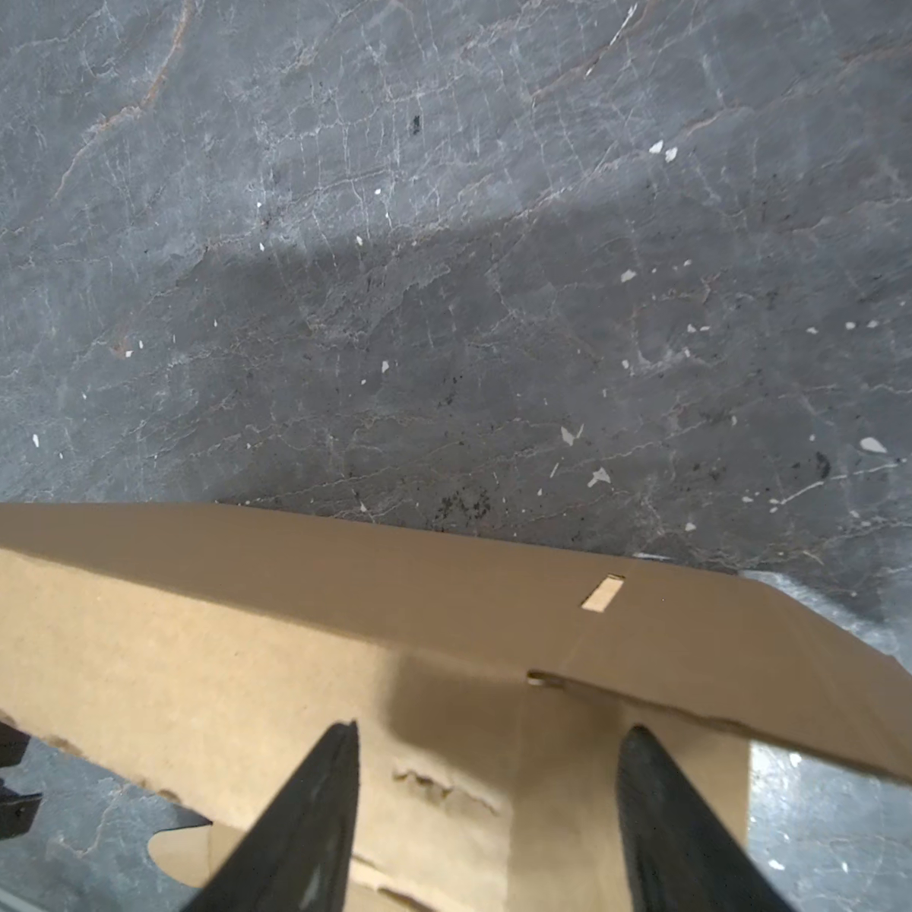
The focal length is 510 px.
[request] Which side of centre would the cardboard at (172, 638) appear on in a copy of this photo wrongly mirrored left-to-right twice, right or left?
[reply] left
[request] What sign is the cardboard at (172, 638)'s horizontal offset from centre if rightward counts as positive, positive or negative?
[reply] negative
